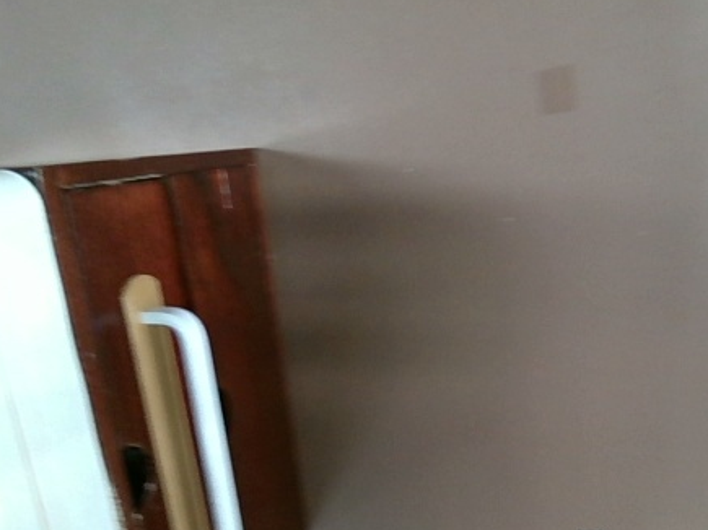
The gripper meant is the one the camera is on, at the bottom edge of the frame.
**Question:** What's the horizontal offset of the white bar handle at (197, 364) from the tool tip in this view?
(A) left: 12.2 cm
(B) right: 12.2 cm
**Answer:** A

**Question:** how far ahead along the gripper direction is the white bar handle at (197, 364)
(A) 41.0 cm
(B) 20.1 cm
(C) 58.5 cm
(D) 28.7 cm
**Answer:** B

